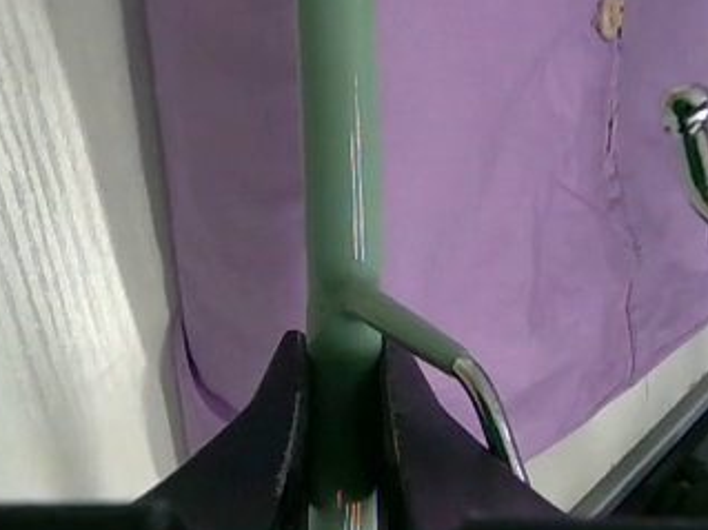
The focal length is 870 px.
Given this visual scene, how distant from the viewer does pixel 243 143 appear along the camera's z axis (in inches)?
7.65

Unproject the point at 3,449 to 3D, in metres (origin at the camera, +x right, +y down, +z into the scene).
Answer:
(-0.082, 0.043, 0.204)

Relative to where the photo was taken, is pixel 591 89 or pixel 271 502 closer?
pixel 271 502

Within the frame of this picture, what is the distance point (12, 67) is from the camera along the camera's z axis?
0.191m

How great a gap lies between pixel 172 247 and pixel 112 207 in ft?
0.068

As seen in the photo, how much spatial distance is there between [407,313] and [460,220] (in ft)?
0.395

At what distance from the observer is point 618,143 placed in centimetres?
29.6

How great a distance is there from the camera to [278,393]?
0.372 ft

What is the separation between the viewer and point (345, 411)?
0.409 feet

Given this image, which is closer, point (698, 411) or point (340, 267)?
point (340, 267)

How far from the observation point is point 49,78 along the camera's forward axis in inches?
7.75

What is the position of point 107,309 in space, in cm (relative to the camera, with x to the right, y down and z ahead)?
(-6.1, 1.1, 21.8)

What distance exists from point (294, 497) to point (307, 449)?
0.55 inches

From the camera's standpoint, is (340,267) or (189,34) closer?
(340,267)

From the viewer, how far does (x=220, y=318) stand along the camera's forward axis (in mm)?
215

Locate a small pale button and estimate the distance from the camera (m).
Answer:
[613,12], 0.280 m

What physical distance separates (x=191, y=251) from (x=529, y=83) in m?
0.113

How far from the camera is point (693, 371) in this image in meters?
0.470
